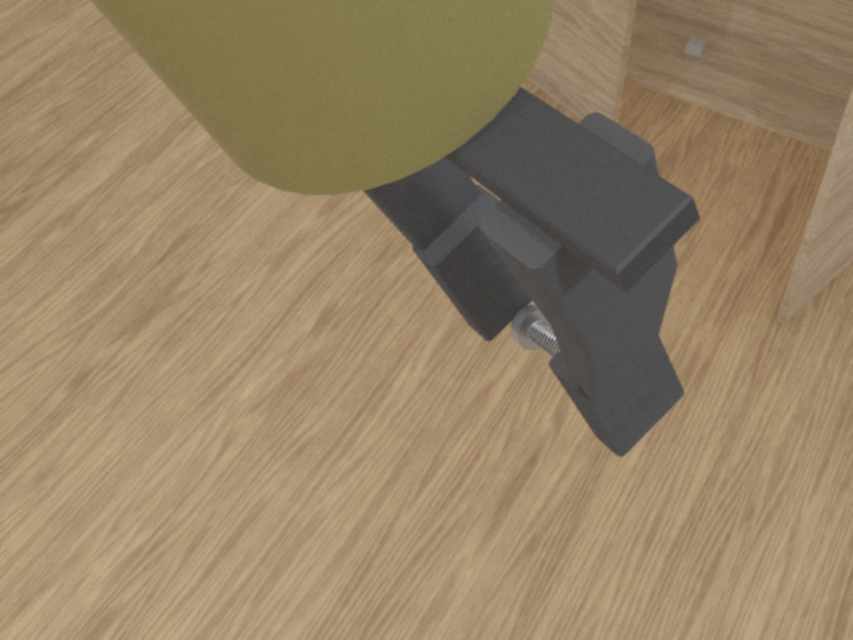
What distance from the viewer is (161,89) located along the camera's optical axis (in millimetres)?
1924

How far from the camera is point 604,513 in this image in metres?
1.33

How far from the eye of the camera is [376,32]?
141 millimetres

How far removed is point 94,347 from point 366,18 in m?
1.44

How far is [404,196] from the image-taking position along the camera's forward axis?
0.814ft

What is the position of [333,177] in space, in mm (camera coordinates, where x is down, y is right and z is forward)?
(-21, -14, 162)

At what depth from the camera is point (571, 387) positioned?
0.749 ft

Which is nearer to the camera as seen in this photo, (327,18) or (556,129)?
(327,18)

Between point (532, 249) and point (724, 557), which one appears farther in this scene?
point (724, 557)

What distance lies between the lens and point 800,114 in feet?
6.05

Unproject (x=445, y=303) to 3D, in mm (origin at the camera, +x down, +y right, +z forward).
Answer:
(-23, 26, 1567)

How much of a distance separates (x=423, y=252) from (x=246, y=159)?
9.3 cm

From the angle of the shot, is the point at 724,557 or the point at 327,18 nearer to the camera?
the point at 327,18

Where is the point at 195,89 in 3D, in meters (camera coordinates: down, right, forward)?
(-0.031, -0.032, 0.151)

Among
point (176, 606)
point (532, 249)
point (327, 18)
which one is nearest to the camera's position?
point (327, 18)

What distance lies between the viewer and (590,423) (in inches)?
9.82

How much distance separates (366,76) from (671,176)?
1.68m

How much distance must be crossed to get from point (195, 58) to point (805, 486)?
132.7cm

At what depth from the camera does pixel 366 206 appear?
1712 mm

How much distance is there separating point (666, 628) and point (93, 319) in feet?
2.85

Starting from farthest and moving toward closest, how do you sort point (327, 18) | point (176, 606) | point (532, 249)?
point (176, 606) > point (532, 249) > point (327, 18)

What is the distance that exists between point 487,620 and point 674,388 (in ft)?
3.37

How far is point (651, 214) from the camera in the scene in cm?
14.4
